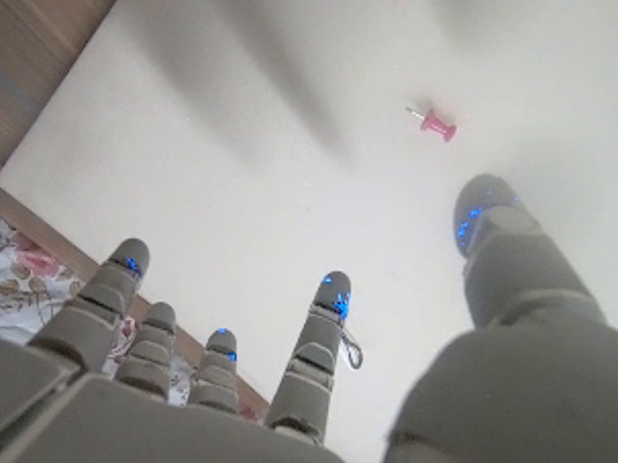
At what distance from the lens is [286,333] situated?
425 mm

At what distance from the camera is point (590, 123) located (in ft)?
0.65

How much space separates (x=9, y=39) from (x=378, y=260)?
271 millimetres

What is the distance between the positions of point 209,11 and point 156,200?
15.9cm

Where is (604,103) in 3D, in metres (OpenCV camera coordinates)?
(0.114, -0.045, 0.192)

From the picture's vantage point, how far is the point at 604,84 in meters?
0.19

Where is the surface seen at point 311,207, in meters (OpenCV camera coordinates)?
(0.000, -0.013, 0.291)

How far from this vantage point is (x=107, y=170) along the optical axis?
0.34 m

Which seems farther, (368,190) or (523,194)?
(368,190)

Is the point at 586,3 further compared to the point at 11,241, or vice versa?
the point at 11,241

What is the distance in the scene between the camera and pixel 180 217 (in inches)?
13.84

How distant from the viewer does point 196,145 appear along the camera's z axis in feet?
0.95

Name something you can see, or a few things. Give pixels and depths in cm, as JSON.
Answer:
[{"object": "tiny pink pin", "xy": [435, 121], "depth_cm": 22.1}, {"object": "mat", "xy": [604, 39], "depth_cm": 17.9}]

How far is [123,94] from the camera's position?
28.2cm

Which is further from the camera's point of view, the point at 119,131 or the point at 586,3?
the point at 119,131

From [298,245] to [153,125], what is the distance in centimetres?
11.8

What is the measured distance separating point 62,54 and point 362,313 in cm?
25.9

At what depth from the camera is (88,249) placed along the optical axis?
45.5cm
